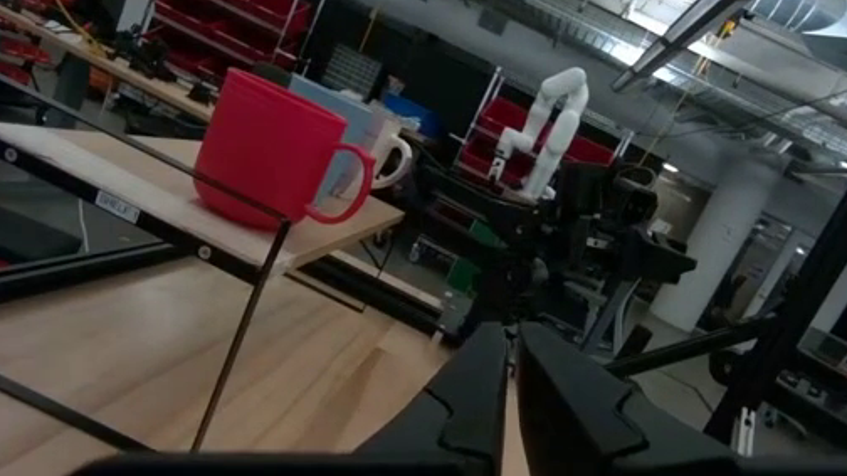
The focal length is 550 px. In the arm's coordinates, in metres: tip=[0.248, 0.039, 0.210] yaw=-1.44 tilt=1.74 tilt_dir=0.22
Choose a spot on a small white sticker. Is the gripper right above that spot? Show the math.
Small white sticker: pixel (118, 206)
Where the gripper would land: below the picture
Error right in the picture ≈ -0.204 m
Error up in the picture ≈ 0.211 m
Picture right, in the arm's axes = (cos(yaw), sin(yaw)) = (cos(-1.44), sin(-1.44)) = (0.130, -0.991)
Picture up, in the arm's axes = (-sin(yaw), cos(yaw)) = (0.991, 0.130)
Move = error right × picture right + error up × picture up = -0.204 × (0.130, -0.991) + 0.211 × (0.991, 0.130) = (0.183, 0.230) m
Target = tip + move = (0.248, 0.039) + (0.183, 0.230) = (0.431, 0.269) m
Length of the move = √(0.183² + 0.230²) = 0.294 m
Lined up (within 0.02 m)? 0.294 ≥ 0.02, so no
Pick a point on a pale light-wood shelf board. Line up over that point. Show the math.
Pale light-wood shelf board: pixel (105, 165)
Where the gripper would land: below the picture
Error right in the picture ≈ -0.242 m
Error up in the picture ≈ 0.250 m
Picture right, in the arm's axes = (cos(yaw), sin(yaw)) = (cos(-1.44), sin(-1.44)) = (0.130, -0.991)
Picture up, in the arm's axes = (-sin(yaw), cos(yaw)) = (0.991, 0.130)
Move = error right × picture right + error up × picture up = -0.242 × (0.130, -0.991) + 0.250 × (0.991, 0.130) = (0.216, 0.272) m
Target = tip + move = (0.248, 0.039) + (0.216, 0.272) = (0.464, 0.311) m
Length of the move = √(0.216² + 0.272²) = 0.347 m
Lined up before moving (within 0.02 m)? 0.347 ≥ 0.02, so no
